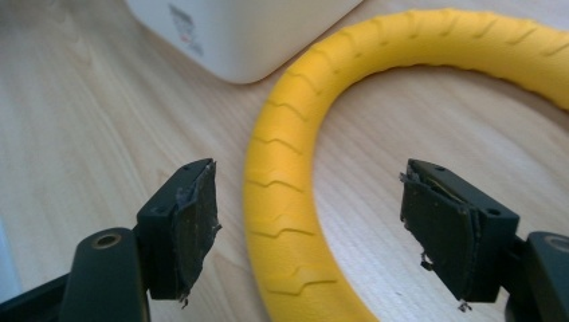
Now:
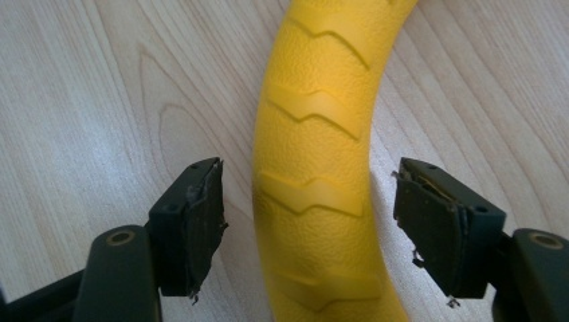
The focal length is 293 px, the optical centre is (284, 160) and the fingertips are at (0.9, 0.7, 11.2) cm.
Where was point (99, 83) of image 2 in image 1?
[132, 198]
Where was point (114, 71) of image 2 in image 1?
[142, 189]
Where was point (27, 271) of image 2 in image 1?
out of view
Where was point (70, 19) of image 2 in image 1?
[112, 161]
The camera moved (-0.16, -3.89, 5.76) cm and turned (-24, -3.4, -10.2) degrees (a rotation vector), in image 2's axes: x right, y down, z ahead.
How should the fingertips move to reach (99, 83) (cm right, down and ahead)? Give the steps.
In image 1: (132, 198)
Lens distortion: small
Without the rotation = (132, 198) rotated by (24, 3.4, 10.2) degrees = (153, 46)
Disparity in x = 153 - 99 = 54 px
Pixels from centre = 153 - 284 = -131 px
Depth = (focal length * move right - pixels from centre * move ahead) / disparity = (293 * (-0.16) - (-131) * 5.76) / 54 = (-46.88 - (-754.56)) / 54 = 707.68 / 54 = 13.1 cm
Right of the camera = (x - centre x) * depth / focal length = (99 - 284) * 13.1 / 293 = -8.3 cm
Down from the camera = (y - centre y) * depth / focal length = (83 - 160) * 13.1 / 293 = -3.4 cm
From the fingertips = (right, down, depth) - fingertips = (-8.3, -3.4, 13.1) - (0.9, 0.7, 11.2) = (-9.2, -4.1, 1.9) cm
Between the fingers? no
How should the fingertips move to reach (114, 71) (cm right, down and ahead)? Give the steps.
In image 1: (142, 189)
Lens distortion: small
Without the rotation = (142, 189) rotated by (24, 3.4, 10.2) degrees = (163, 38)
Disparity in x = 163 - 114 = 49 px
Pixels from centre = 163 - 284 = -121 px
Depth = (focal length * move right - pixels from centre * move ahead) / disparity = (293 * (-0.16) - (-121) * 5.76) / 49 = (-46.88 - (-696.96)) / 49 = 650.08 / 49 = 13.3 cm
Right of the camera = (x - centre x) * depth / focal length = (114 - 284) * 13.3 / 293 = -7.7 cm
Down from the camera = (y - centre y) * depth / focal length = (71 - 160) * 13.3 / 293 = -4.0 cm
From the fingertips = (right, down, depth) - fingertips = (-7.7, -4.0, 13.3) - (0.9, 0.7, 11.2) = (-8.6, -4.7, 2.1) cm
Between the fingers? no
